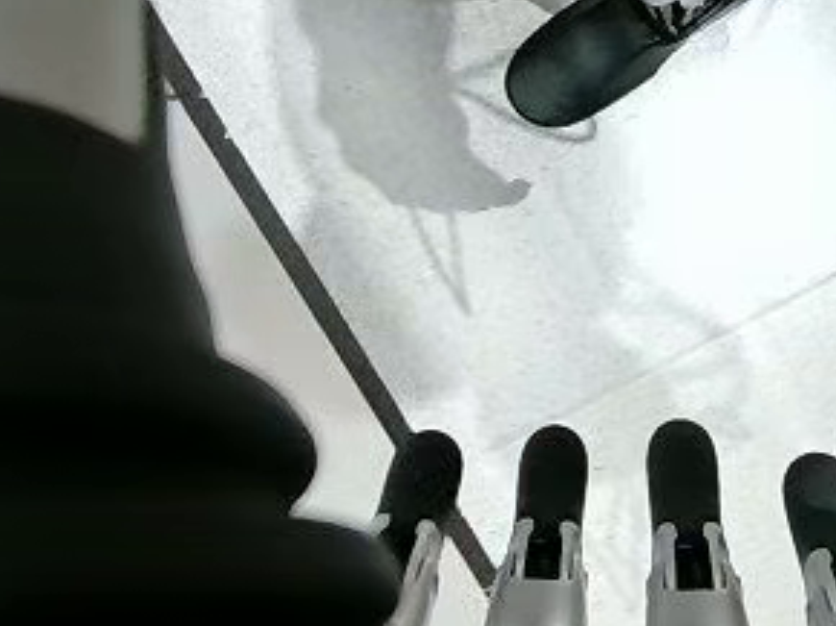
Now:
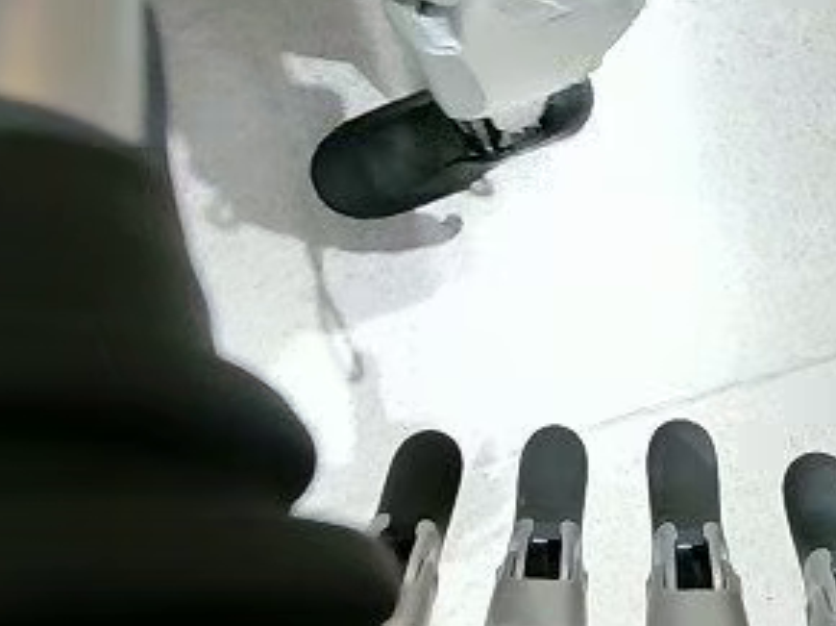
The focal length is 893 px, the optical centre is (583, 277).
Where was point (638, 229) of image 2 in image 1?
[831, 74]
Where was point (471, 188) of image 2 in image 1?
[658, 73]
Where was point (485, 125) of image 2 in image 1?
[673, 6]
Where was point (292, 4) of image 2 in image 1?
out of view
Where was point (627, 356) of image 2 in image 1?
out of view
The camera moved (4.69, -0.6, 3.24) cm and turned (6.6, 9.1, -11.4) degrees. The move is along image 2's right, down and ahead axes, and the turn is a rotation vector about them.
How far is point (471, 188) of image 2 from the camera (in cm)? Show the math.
Match in image 1: (658, 73)
Lens distortion: small
Corrected for the turn = (658, 73) rotated by (-6.6, -9.1, 11.4) degrees = (545, 183)
Disparity in x = 545 - 471 = 74 px
Pixels from centre = 545 - 583 = -38 px
Depth = (focal length * move right - pixels from centre * move ahead) / disparity = (893 * 4.69 - (-38) * 3.24) / 74 = (4188.17 - (-123.12)) / 74 = 4311.29 / 74 = 58.3 cm
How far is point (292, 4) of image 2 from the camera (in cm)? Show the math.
Match in image 1: out of view, so can't triangulate
Depth: about 56.6 cm
